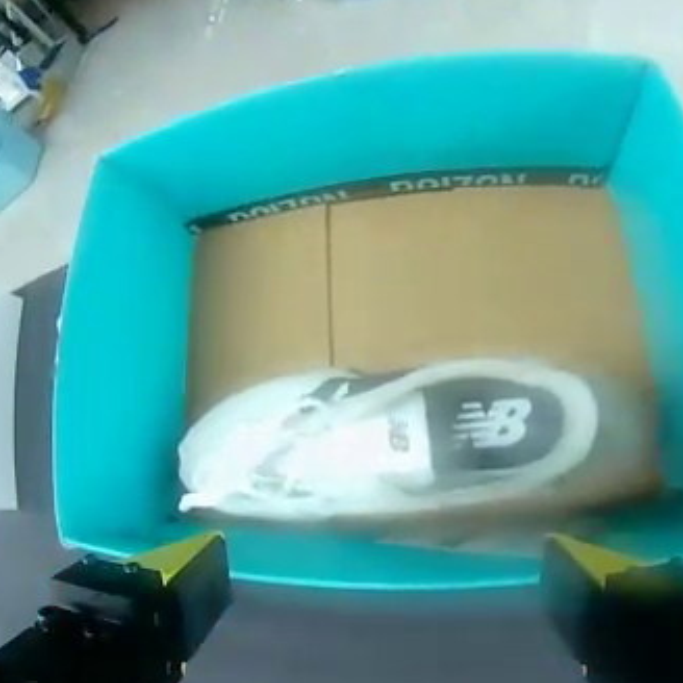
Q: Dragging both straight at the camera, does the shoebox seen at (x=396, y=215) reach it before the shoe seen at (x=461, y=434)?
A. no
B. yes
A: A
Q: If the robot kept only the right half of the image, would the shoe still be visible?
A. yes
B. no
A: A
